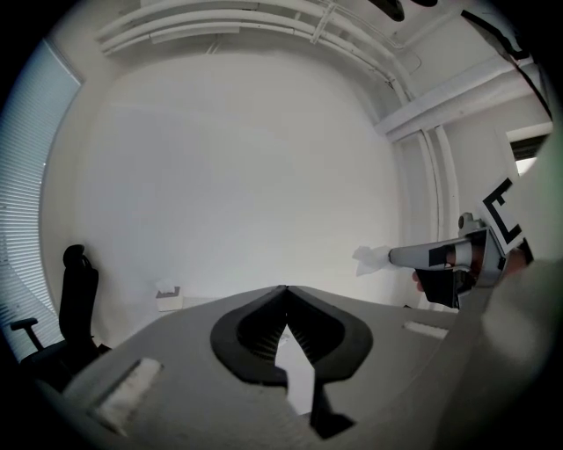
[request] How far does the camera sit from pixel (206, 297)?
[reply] Depth: 23.6 in.
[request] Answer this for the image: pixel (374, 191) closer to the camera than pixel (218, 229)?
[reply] No
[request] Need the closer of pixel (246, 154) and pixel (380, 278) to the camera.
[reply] pixel (246, 154)
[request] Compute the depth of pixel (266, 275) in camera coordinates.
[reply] It's 27.0 in away.
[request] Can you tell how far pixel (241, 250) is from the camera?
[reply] It's about 25.7 in away.
